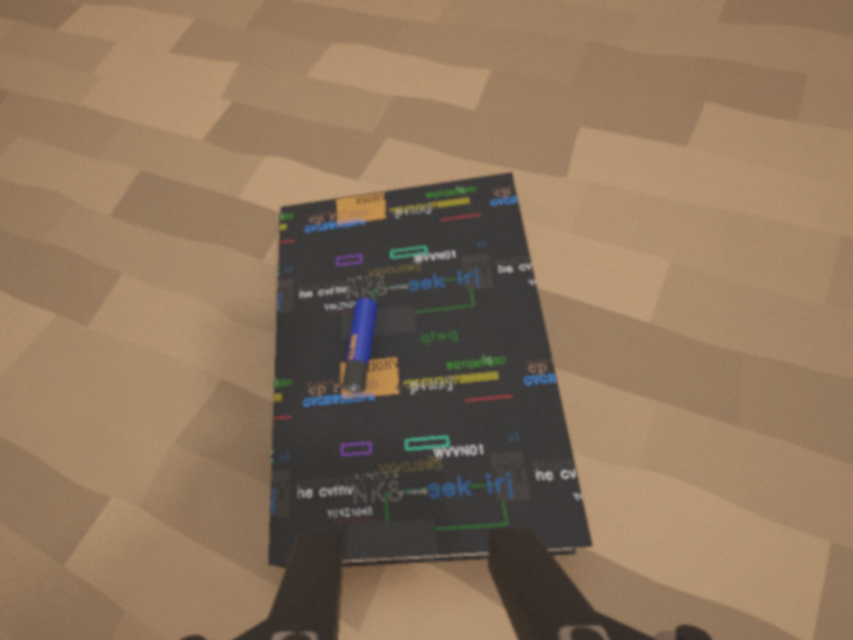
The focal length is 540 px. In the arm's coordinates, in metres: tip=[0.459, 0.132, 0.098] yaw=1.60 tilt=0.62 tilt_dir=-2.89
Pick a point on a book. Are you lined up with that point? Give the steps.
Book: pixel (431, 383)
Spot straight below the gripper: (440, 579)
Gap right in the picture ≈ 0.004 m
Gap up in the picture ≈ 0.079 m
Picture right, in the arm's axes = (cos(yaw), sin(yaw)) = (cos(1.60), sin(1.60)) = (-0.029, 1.000)
Picture up, in the arm's axes = (-sin(yaw), cos(yaw)) = (-1.000, -0.029)
Move = gap right * picture right + gap up * picture up = 0.004 * (-0.029, 1.000) + 0.079 * (-1.000, -0.029) = (-0.079, 0.002) m
Target = tip + move = (0.459, 0.132) + (-0.079, 0.002) = (0.380, 0.134) m
Distance to move = sqrt((-0.079)^2 + 0.002^2) = 0.079 m
Lined up (within 0.02 m)? 0.079 >= 0.02, so no
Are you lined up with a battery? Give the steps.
Battery: pixel (359, 345)
Spot straight below the gripper: (440, 579)
Gap right in the picture ≈ -0.026 m
Gap up in the picture ≈ 0.096 m
Picture right, in the arm's axes = (cos(yaw), sin(yaw)) = (cos(1.60), sin(1.60)) = (-0.029, 1.000)
Picture up, in the arm's axes = (-sin(yaw), cos(yaw)) = (-1.000, -0.029)
Move = gap right * picture right + gap up * picture up = -0.026 * (-0.029, 1.000) + 0.096 * (-1.000, -0.029) = (-0.095, -0.029) m
Target = tip + move = (0.459, 0.132) + (-0.095, -0.029) = (0.364, 0.103) m
Distance to move = sqrt((-0.095)^2 + (-0.029)^2) = 0.099 m
Lined up (within 0.02 m)? 0.099 >= 0.02, so no
